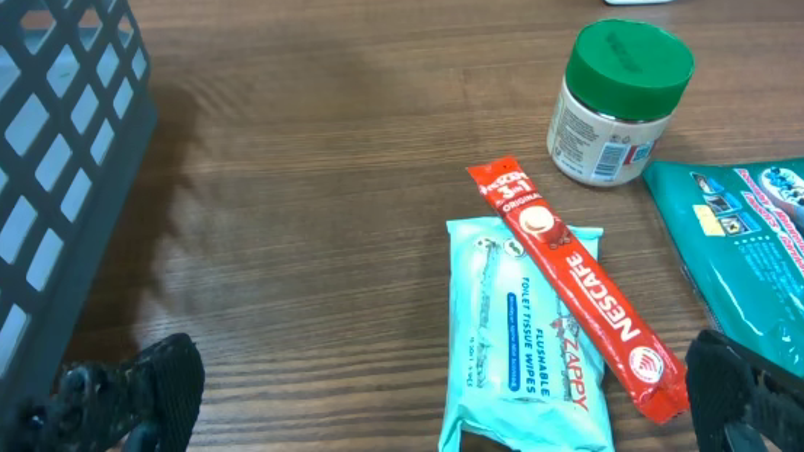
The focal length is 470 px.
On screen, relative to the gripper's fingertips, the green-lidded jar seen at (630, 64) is higher.
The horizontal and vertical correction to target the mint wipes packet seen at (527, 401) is 3.3 centimetres right and 8.6 centimetres down.
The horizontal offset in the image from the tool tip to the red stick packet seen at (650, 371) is 8.7 centimetres right.
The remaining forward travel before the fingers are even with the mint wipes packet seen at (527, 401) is 6.2 centimetres.
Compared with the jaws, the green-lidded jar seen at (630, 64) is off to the right.
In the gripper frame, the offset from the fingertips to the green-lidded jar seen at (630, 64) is 9.9 centimetres right, 2.2 centimetres up and 18.7 centimetres forward.
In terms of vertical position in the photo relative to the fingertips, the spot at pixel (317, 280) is further up.
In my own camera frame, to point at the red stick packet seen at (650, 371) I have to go down.
